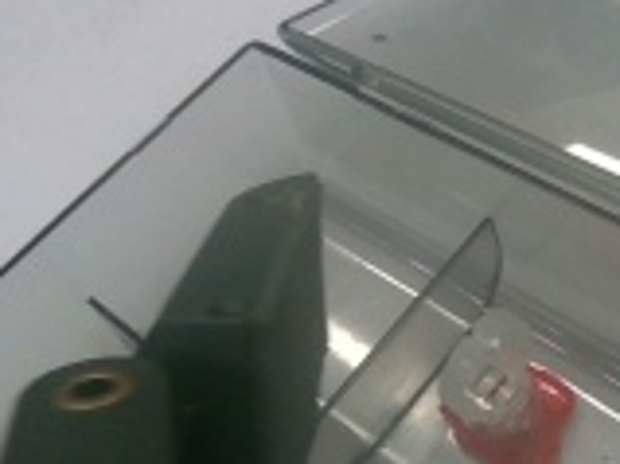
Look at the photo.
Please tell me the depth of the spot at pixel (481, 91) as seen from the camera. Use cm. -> roughly 21.5 centimeters
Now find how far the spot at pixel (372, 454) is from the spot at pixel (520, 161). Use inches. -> roughly 2.6 inches
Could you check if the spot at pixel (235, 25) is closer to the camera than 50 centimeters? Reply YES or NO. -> YES
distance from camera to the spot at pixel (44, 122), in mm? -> roughly 264 millimeters
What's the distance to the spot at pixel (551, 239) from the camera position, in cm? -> roughly 18.2 centimeters
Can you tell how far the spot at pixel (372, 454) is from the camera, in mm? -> roughly 167 millimeters
